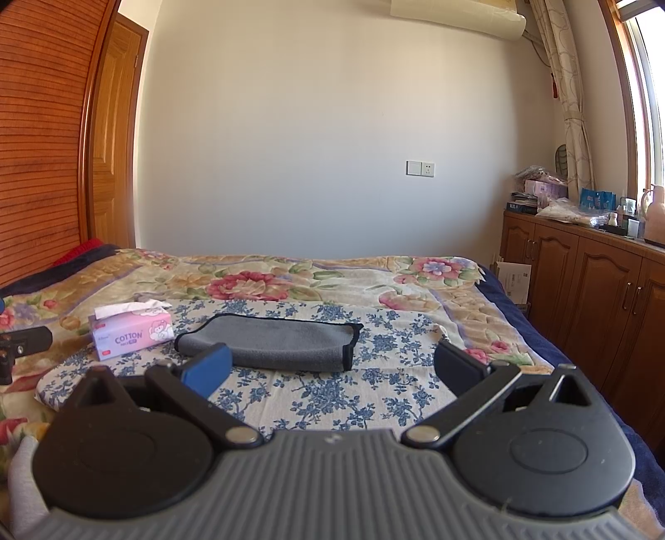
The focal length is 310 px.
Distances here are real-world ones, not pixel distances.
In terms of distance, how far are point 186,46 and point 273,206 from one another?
136.1cm

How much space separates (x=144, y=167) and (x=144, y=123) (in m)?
0.322

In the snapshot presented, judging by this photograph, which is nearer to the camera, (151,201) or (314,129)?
(314,129)

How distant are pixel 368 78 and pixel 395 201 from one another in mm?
771

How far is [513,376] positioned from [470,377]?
20 mm

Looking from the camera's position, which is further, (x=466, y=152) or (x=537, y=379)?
(x=466, y=152)

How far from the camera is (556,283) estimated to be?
115.2 cm

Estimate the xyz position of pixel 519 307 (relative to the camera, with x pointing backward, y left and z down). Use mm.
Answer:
(-1397, -965, 180)

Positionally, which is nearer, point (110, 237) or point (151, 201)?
point (110, 237)

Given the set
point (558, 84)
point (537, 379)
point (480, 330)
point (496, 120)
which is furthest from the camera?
point (496, 120)

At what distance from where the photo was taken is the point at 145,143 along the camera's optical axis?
170.4cm

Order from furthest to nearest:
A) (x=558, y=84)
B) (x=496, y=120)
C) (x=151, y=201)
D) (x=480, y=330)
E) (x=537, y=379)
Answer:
(x=151, y=201) → (x=496, y=120) → (x=558, y=84) → (x=480, y=330) → (x=537, y=379)

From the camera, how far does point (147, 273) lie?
0.891m

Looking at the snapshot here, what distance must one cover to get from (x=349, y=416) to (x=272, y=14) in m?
2.184

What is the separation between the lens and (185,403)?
64mm

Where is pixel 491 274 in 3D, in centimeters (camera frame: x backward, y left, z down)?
(-100.7, -56.5, 0.7)

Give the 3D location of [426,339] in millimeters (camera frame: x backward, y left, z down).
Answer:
(-555, -174, 126)

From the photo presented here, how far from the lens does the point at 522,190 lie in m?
1.592

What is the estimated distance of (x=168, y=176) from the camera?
1767 millimetres

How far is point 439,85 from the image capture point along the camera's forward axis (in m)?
1.534

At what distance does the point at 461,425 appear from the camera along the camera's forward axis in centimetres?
5.8

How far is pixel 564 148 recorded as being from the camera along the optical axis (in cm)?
142.6

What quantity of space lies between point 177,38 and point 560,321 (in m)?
2.859
